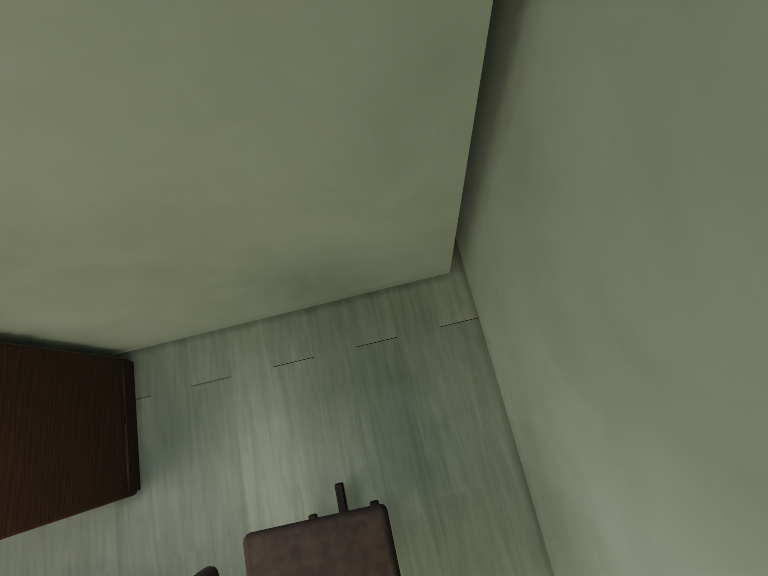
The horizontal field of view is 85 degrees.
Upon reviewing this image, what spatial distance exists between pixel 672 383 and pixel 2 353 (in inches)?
80.93

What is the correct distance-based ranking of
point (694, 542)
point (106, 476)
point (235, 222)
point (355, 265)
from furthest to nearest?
point (106, 476) → point (355, 265) → point (235, 222) → point (694, 542)

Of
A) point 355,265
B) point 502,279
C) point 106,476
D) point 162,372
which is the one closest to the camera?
point 502,279

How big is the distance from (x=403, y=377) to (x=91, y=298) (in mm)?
1331

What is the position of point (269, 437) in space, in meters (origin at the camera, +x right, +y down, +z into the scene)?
(-0.563, 0.735, 2.045)

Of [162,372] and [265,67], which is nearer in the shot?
[265,67]

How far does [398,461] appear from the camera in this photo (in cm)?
195.4

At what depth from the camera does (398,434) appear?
78.15 inches

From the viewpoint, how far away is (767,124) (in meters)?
0.354

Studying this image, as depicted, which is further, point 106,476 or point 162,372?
point 162,372

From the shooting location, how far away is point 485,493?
6.173 feet

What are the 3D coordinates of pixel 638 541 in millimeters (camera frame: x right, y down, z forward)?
(506, 504, 827)

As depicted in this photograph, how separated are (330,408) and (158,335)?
3.062ft

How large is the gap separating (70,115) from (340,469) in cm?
174.3

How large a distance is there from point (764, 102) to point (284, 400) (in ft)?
6.714

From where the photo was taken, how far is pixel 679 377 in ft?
1.848

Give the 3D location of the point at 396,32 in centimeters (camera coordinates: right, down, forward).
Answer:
(2.1, -42.8, 69.7)

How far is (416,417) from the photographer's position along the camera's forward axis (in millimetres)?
1996

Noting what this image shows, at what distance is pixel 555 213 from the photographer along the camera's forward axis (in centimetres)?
83.9

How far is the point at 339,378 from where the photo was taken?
2.082 meters

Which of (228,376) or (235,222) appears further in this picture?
(228,376)

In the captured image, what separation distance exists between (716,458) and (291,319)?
1.892 metres

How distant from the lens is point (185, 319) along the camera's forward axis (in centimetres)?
192.6
